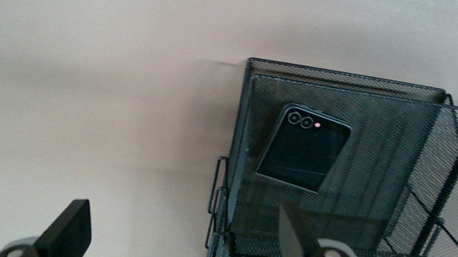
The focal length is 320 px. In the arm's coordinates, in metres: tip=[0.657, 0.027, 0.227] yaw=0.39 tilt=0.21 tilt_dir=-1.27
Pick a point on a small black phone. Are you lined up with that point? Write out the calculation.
Small black phone: at (308, 138)
Going straight down, the gripper lands at: (201, 81)
Offset right in the picture ≈ 0.108 m
Offset up in the picture ≈ -0.036 m
Picture right, in the arm's axes = (cos(yaw), sin(yaw)) = (cos(0.39), sin(0.39)) = (0.925, 0.380)
Picture up, in the arm's axes = (-sin(yaw), cos(yaw)) = (-0.380, 0.925)
Move = offset right × picture right + offset up × picture up = 0.108 × (0.925, 0.380) + (-0.036) × (-0.380, 0.925) = (0.114, 0.008) m
New position = tip + move = (0.657, 0.027) + (0.114, 0.008) = (0.771, 0.035) m
Distance to move = √(0.114² + 0.008²) = 0.114 m
Lined up (within 0.02 m)? 0.114 ≥ 0.02, so no
